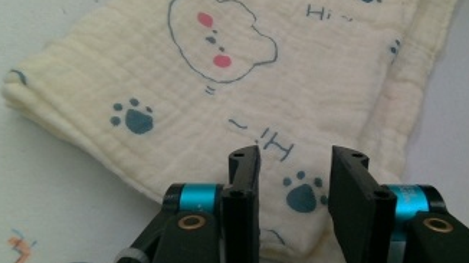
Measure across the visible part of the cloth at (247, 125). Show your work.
Actual size ≈ 15.3 cm
Edge pixels: (4, 82), (405, 153)
Size in the image = sqrt((405 - 4)^2 + (153 - 82)^2) = 407 px
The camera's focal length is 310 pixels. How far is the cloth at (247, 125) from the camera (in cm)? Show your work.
Distance = focal length * actual size / size in the image = 310 * 15.3 / 407 = 11.7 cm
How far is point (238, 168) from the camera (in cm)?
8.4
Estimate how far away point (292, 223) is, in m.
0.095
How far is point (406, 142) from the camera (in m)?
0.143
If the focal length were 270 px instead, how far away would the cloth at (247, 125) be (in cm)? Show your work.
Distance = focal length * actual size / size in the image = 270 * 15.3 / 407 = 10.1 cm
